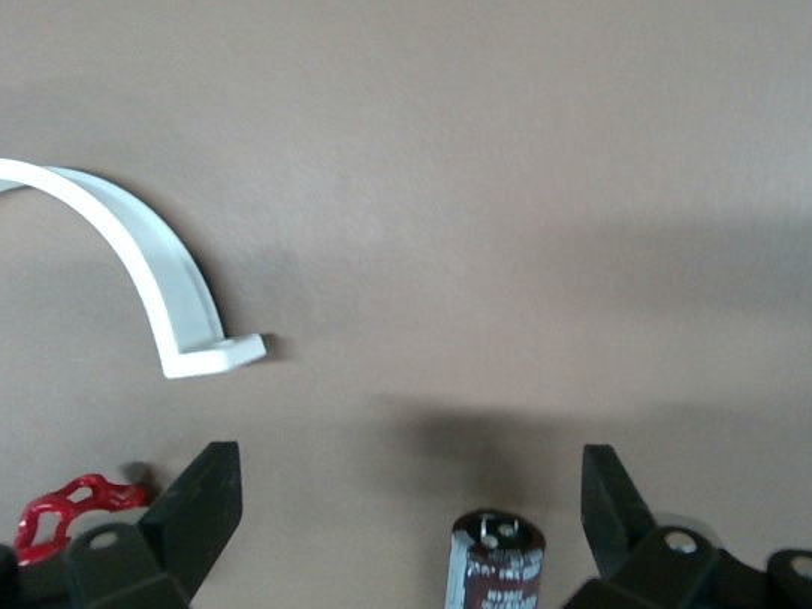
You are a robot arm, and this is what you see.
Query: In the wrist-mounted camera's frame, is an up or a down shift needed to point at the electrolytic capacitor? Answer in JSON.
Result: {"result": "down"}
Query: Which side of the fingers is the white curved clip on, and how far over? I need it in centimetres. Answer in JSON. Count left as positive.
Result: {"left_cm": 9.7}
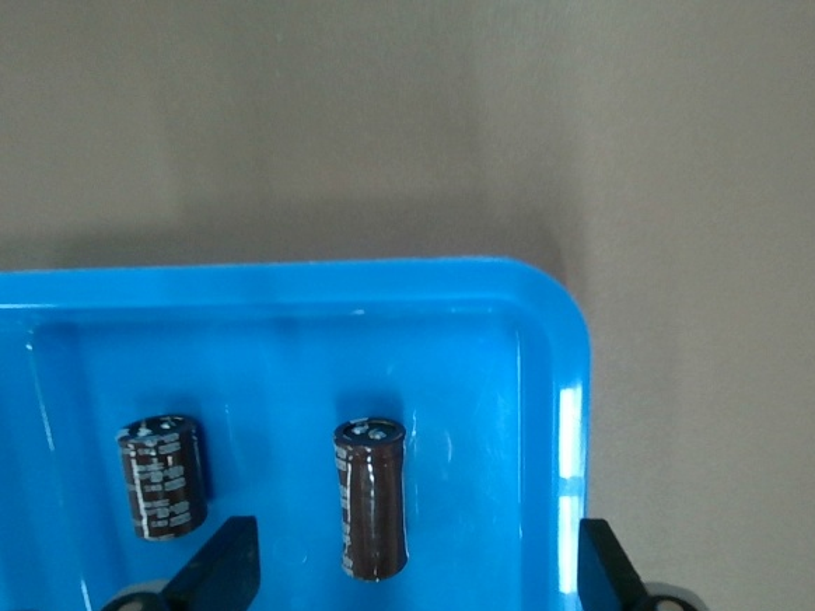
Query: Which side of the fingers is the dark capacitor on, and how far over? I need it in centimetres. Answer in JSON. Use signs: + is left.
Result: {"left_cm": 2.1}
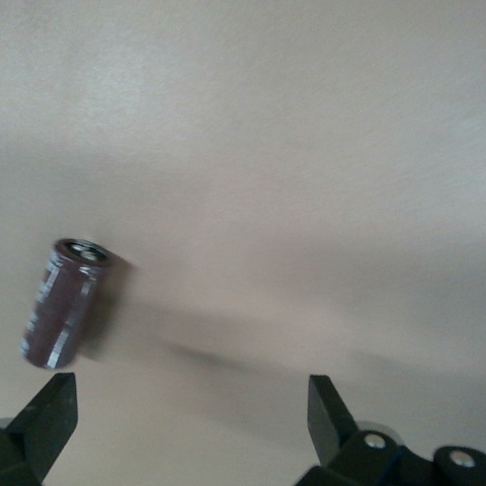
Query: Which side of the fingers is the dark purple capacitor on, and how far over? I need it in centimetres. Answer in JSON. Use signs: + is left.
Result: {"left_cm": 6.1}
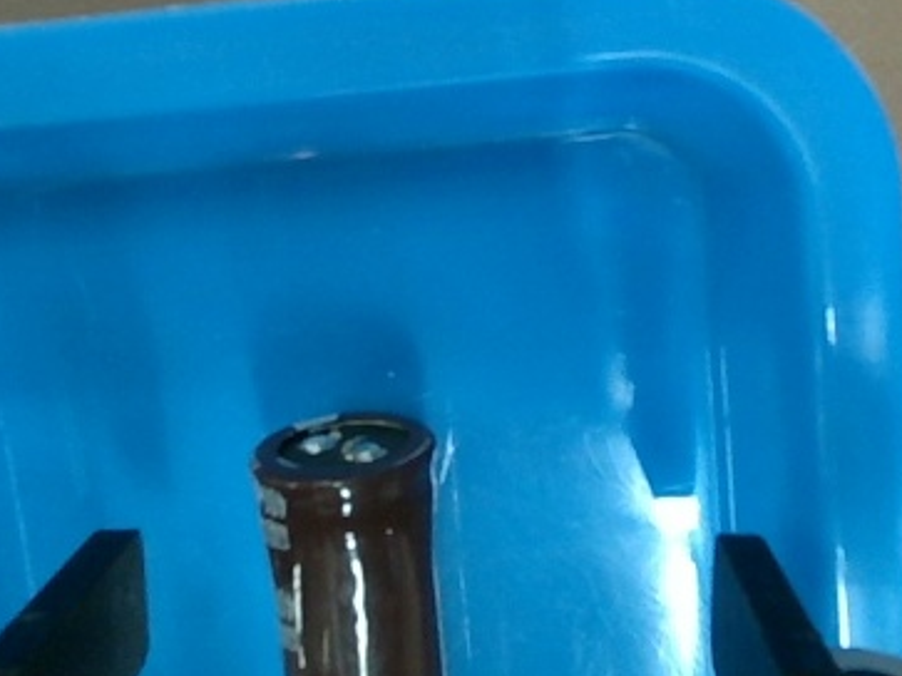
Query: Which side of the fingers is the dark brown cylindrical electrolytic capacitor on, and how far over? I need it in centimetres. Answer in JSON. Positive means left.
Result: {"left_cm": 0.9}
